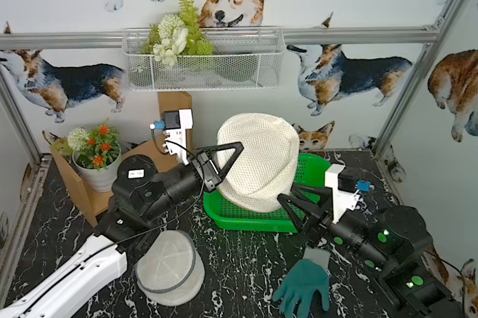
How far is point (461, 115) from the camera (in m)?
0.914
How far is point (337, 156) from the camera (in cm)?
123.7
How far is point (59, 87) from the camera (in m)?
1.071
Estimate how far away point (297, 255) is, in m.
0.994
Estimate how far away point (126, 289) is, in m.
0.932
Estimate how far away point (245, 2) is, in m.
0.900
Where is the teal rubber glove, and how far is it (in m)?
(309, 276), 0.950 m
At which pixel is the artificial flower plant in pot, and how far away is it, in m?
(97, 147), 0.944 m
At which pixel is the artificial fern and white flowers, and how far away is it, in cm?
(174, 34), 80.7 cm
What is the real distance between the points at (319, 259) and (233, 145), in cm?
51.6
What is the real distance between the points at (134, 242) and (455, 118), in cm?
89.8
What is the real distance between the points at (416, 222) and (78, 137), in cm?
78.1
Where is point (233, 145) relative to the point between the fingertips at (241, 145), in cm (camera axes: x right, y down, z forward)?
-1.4, 0.0, -0.9
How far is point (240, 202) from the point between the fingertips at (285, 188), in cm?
9.7
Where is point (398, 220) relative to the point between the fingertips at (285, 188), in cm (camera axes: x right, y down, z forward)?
12.6, 4.3, -14.4
